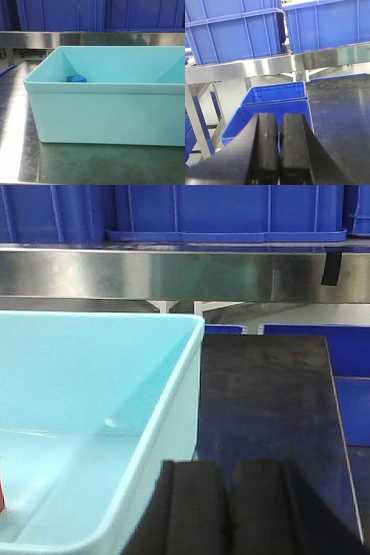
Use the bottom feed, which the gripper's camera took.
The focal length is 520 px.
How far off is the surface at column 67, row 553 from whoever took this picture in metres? Approx. 0.176 meters.
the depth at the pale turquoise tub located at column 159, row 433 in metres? Approx. 0.248 meters.
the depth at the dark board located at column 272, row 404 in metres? Approx. 0.463 meters.
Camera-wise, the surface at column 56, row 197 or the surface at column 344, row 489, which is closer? The surface at column 344, row 489.
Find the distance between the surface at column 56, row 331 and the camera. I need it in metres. Approx. 0.396 meters.
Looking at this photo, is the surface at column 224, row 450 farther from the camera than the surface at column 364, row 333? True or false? False.
